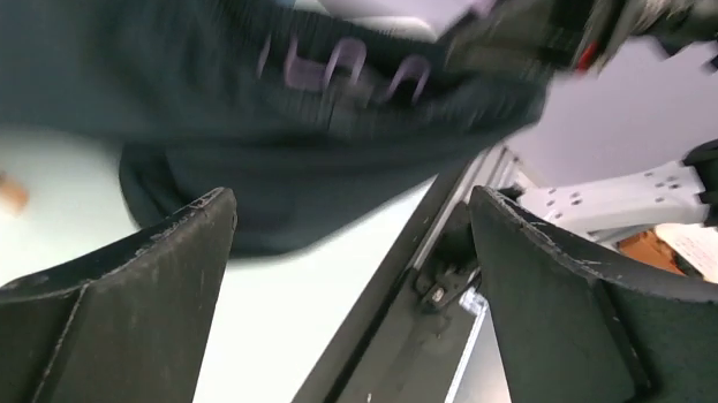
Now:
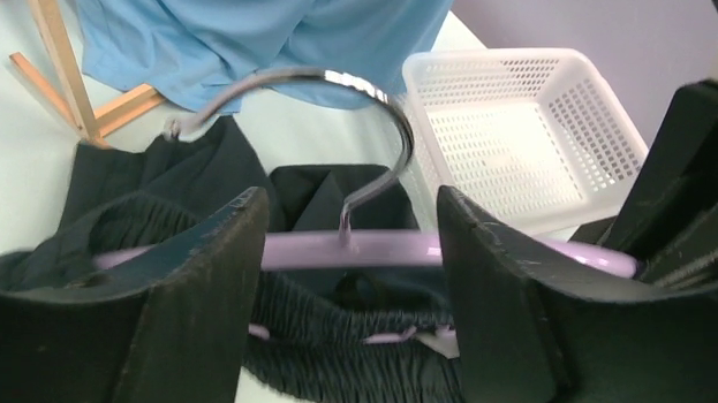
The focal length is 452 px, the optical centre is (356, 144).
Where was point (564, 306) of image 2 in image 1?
on the gripper
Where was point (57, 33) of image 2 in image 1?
out of view
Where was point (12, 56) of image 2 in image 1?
out of view
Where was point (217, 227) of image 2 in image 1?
on the gripper
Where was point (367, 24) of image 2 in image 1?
out of view
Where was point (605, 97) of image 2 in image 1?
hidden
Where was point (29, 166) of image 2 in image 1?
out of view
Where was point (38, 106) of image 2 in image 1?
out of view
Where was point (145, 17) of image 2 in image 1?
out of view
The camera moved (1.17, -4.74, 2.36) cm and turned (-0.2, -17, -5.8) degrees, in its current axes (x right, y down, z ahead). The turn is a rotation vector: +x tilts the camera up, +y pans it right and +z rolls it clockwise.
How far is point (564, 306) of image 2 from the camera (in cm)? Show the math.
Match in image 1: it moves with the camera, so can't triangulate
Estimated depth ≈ 5.6 cm
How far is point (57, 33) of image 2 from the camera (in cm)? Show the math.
Match in image 1: out of view, so can't triangulate
Estimated depth ≈ 36.1 cm
